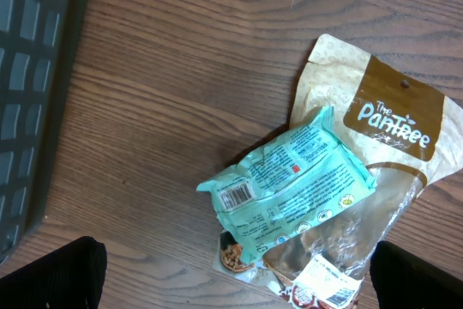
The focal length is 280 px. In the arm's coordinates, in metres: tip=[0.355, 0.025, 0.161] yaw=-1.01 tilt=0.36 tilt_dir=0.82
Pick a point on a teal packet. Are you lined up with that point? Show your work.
Teal packet: at (299, 179)
Going straight down, the gripper lands at: (249, 178)
Gap right in the picture: about 0.039 m
Gap up in the picture: about 0.002 m
Picture right, in the arm's axes = (cos(yaw), sin(yaw)) = (cos(-1.01), sin(-1.01)) = (0.532, -0.847)
Picture up, in the arm's axes = (-sin(yaw), cos(yaw)) = (0.847, 0.532)
Move = gap right * picture right + gap up * picture up = 0.039 * (0.532, -0.847) + 0.002 * (0.847, 0.532) = (0.022, -0.032) m
Target = tip + move = (0.355, 0.025) + (0.022, -0.032) = (0.377, -0.007) m
Distance to move = sqrt(0.022^2 + (-0.032)^2) = 0.039 m
Lined up (within 0.02 m)? 0.039 >= 0.02, so no
